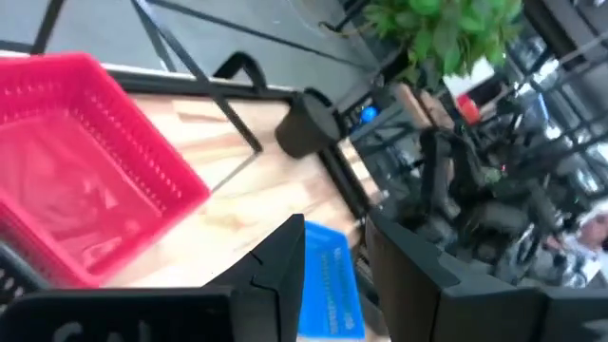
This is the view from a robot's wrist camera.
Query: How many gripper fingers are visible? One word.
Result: Two
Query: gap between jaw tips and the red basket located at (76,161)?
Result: About 256 mm.
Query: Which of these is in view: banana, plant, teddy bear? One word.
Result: Plant
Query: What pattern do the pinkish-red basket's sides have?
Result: Its sides have rows of small holes.
